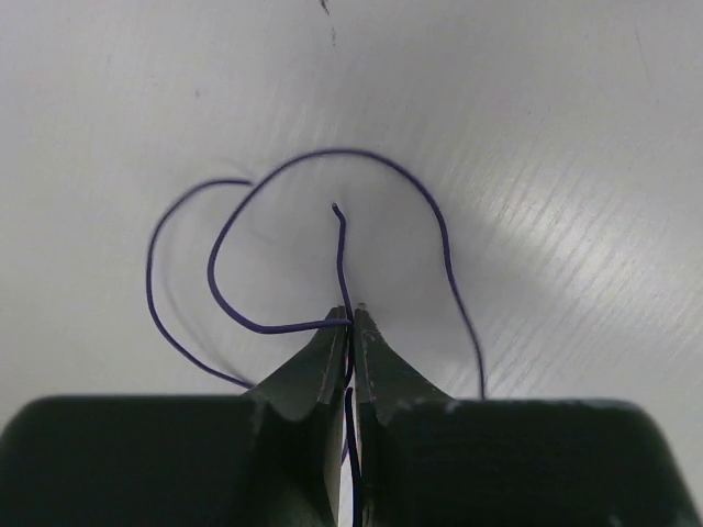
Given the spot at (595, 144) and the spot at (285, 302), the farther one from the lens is the spot at (285, 302).
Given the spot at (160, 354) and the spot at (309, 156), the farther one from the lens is the spot at (160, 354).
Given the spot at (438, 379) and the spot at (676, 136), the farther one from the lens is the spot at (438, 379).
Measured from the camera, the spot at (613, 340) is 13.4 centimetres away.
